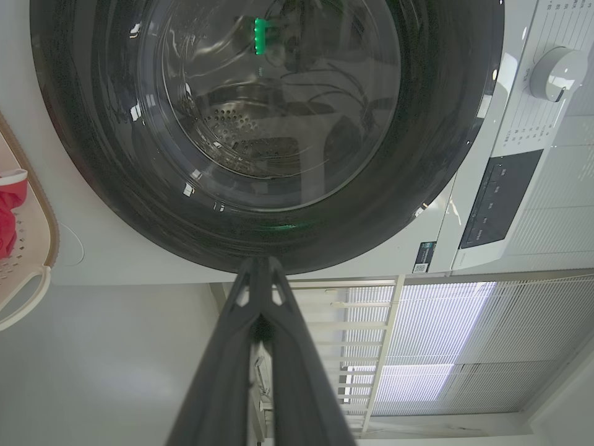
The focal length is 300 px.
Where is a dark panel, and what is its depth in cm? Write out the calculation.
Location: (502, 197)
Edge pixels: (478, 245), (516, 153)
Span in pixels = sqrt((516 - 478)**2 + (245 - 153)**2) = 100 px
Physical span ~ 13.8 cm
Depth = focal length * physical span / span in pixels = 300 * 13.8 / 100 = 41.4 cm
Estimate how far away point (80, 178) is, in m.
0.395
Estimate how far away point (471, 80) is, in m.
0.287
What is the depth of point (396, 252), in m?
0.447
